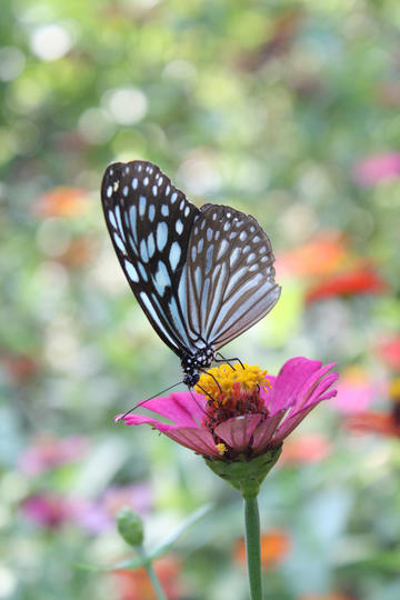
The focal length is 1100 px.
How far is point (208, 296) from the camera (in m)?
0.282
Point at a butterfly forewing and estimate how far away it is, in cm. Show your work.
Pixel: (152, 243)
Edge pixels: (132, 161), (179, 355)
Size in pixels = sqrt((179 - 132)**2 + (355 - 161)**2) = 200 px
Actual size ~ 5.0 cm
Distance = focal length * actual size / size in pixels = 1100 * 5.0 / 200 = 27.5 cm
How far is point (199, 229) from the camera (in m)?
0.280
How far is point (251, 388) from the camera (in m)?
0.235
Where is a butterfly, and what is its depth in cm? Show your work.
Pixel: (188, 262)
Edge pixels: (115, 162), (239, 333)
Size in pixels = sqrt((239 - 115)**2 + (333 - 162)**2) = 211 px
Actual size ~ 5.3 cm
Distance = focal length * actual size / size in pixels = 1100 * 5.3 / 211 = 27.6 cm
